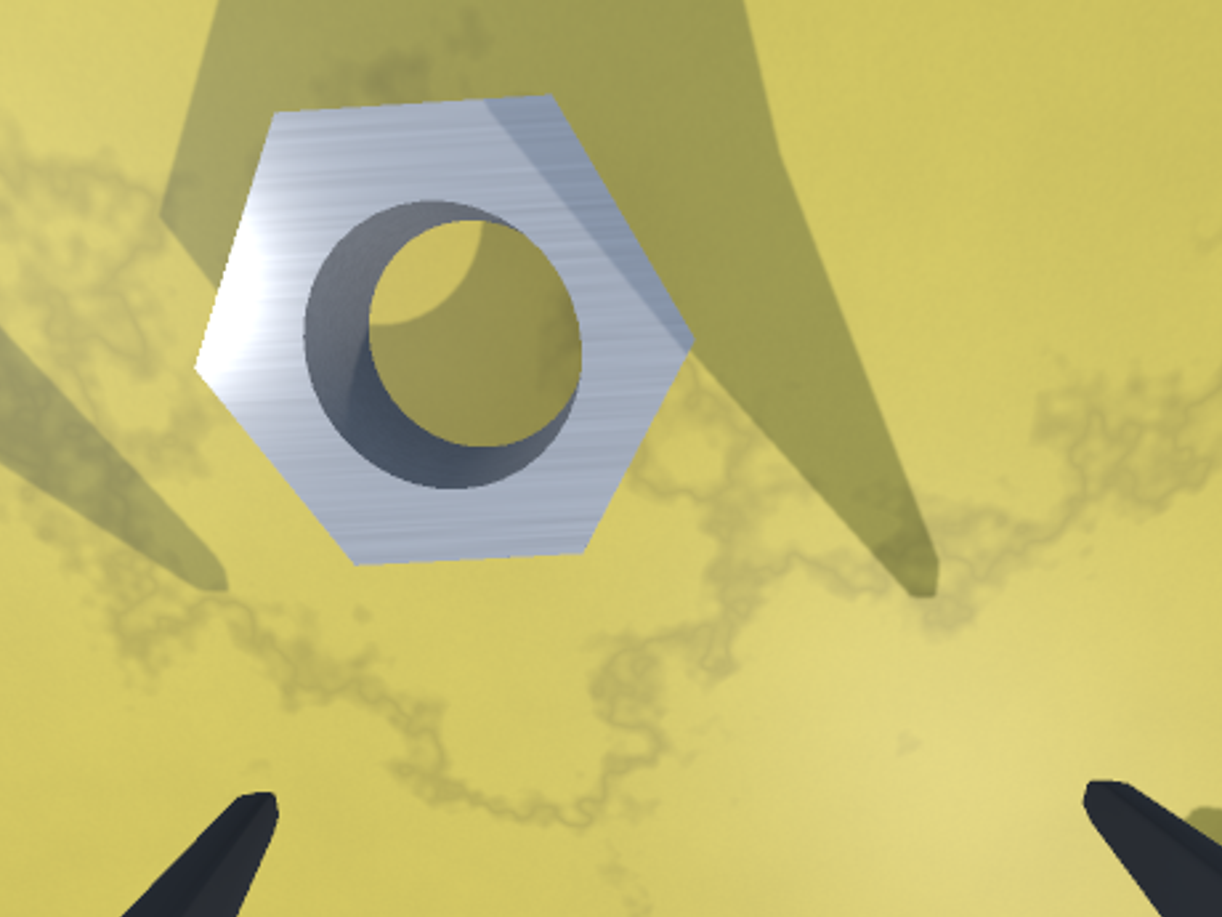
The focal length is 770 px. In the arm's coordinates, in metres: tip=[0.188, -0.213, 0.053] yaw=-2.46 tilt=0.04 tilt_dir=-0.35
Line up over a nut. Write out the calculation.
Nut: pixel (322, 304)
Where the gripper would land: (666, 689)
Error right in the picture ≈ -0.034 m
Error up in the picture ≈ 0.048 m
Picture right, in the arm's axes = (cos(yaw), sin(yaw)) = (cos(-2.46), sin(-2.46)) = (-0.777, -0.630)
Picture up, in the arm's axes = (-sin(yaw), cos(yaw)) = (0.630, -0.777)
Move = error right * picture right + error up * picture up = -0.034 * (-0.777, -0.630) + 0.048 * (0.630, -0.777) = (0.057, -0.016) m
New position = tip + move = (0.188, -0.213) + (0.057, -0.016) = (0.245, -0.229) m
Length of the move = sqrt(0.057^2 + (-0.016)^2) = 0.059 m
Lined up before moving (within 0.02 m)? 0.059 >= 0.02, so no
